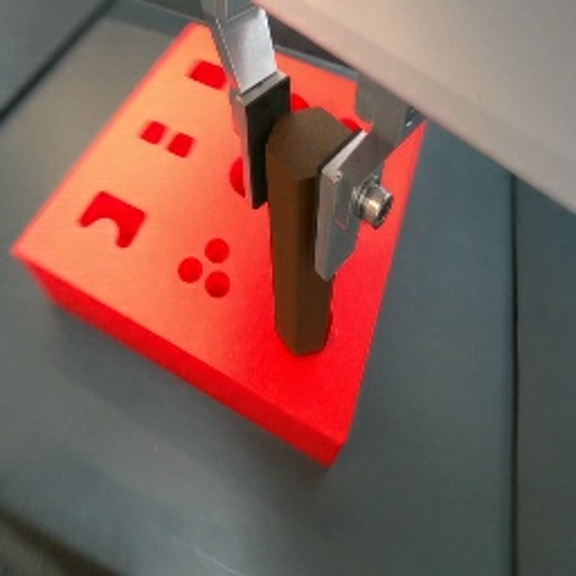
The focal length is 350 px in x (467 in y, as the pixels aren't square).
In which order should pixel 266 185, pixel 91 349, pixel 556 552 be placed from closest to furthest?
pixel 266 185, pixel 556 552, pixel 91 349

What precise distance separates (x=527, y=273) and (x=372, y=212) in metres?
0.242

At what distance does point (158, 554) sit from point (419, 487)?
0.543 feet

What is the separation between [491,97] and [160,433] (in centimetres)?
23.0

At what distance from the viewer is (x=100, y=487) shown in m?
0.219

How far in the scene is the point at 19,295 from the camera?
10.59 inches

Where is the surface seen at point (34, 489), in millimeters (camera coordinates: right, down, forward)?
(-153, 94, 216)

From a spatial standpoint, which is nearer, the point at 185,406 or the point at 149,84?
the point at 185,406

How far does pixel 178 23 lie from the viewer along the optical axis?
1.393 ft

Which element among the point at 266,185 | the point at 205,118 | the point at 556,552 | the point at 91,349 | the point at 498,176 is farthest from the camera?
the point at 498,176

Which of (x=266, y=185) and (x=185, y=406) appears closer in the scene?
(x=266, y=185)

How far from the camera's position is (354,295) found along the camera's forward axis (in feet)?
0.739

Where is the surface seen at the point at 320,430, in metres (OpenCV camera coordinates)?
(0.021, 0.059, 0.191)

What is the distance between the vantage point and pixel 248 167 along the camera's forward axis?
14.6 cm

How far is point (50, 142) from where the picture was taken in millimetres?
335

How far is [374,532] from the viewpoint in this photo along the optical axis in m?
0.216

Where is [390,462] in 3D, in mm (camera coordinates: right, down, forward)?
(73, 87, 233)

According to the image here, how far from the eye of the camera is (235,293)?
22.1cm

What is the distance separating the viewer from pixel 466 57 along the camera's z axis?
63 millimetres

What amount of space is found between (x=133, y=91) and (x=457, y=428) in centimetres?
38.5

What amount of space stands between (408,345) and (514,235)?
0.469ft

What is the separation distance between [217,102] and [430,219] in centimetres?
20.4
